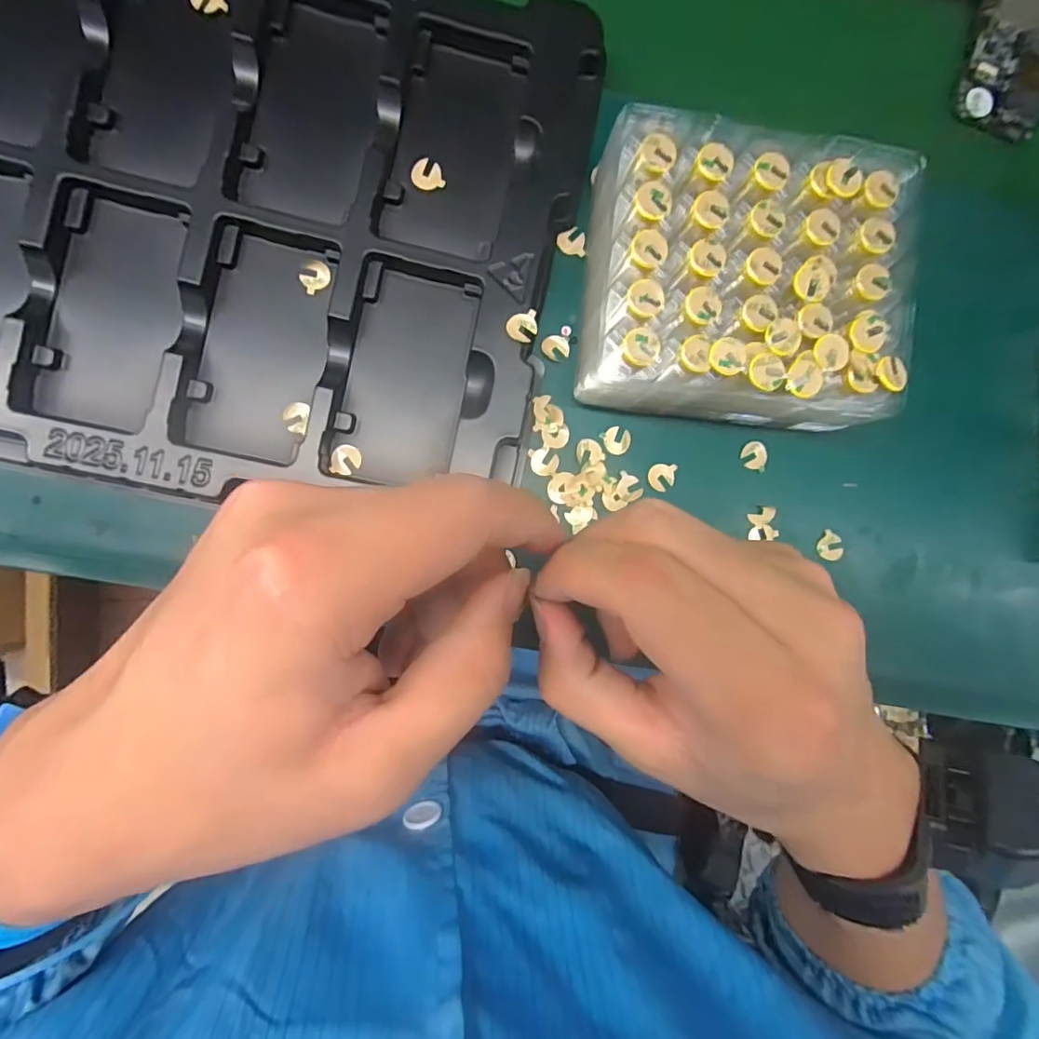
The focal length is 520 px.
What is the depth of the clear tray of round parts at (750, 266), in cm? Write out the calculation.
Opposite edges: (585, 252), (912, 288)
True size ~ 19.3 cm
Size in pixels = sqrt((912 - 585)**2 + (288 - 252)**2) = 329 px
Depth = focal length * true size / size in pixels = 520 * 19.3 / 329 = 30.5 cm
